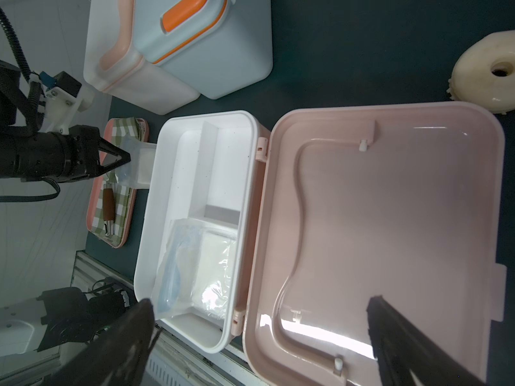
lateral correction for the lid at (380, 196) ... right
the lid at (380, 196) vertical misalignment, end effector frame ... 0.2 in up
